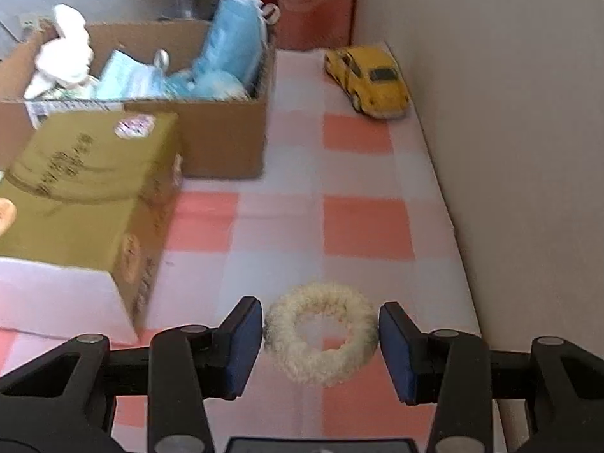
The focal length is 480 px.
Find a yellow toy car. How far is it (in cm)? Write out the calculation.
Pixel: (367, 72)
Edge pixels: (348, 95), (394, 60)
Size in pixels = √((394 − 348)² + (95 − 60)²) = 58 px
Actual size ≈ 5.2 cm
Depth = focal length × actual size / size in pixels = 480 × 5.2 / 58 = 43.0 cm
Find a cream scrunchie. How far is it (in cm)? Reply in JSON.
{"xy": [307, 366], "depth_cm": 13.3}
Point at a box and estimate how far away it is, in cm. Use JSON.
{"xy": [59, 253], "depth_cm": 18.4}
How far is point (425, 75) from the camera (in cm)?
39.4
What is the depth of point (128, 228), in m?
0.204
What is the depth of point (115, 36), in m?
0.377
